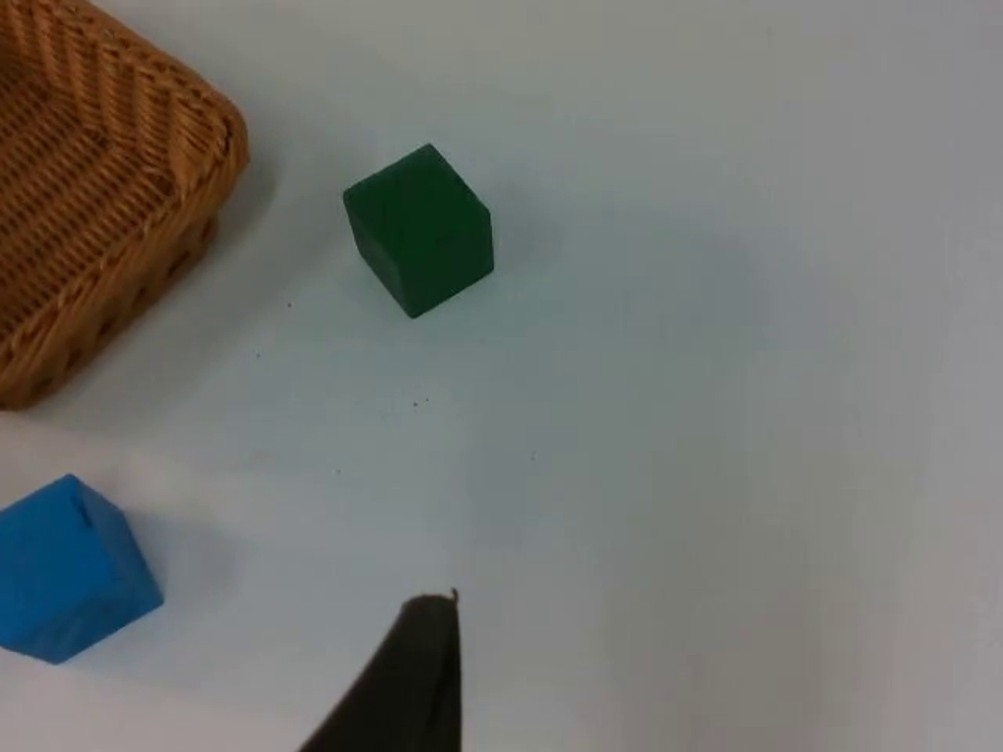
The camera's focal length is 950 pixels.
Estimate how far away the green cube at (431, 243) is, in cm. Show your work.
Physical size ≈ 6.5 cm
Opposite edges: (385, 169), (460, 290)
Size in the image = √((460 − 385)² + (290 − 169)²) = 142 px
Depth = focal length × physical size ÷ size in the image = 950 × 6.5 ÷ 142 = 43.5 cm
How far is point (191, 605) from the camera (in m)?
0.401
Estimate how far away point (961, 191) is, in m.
0.474
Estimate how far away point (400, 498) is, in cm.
41.7
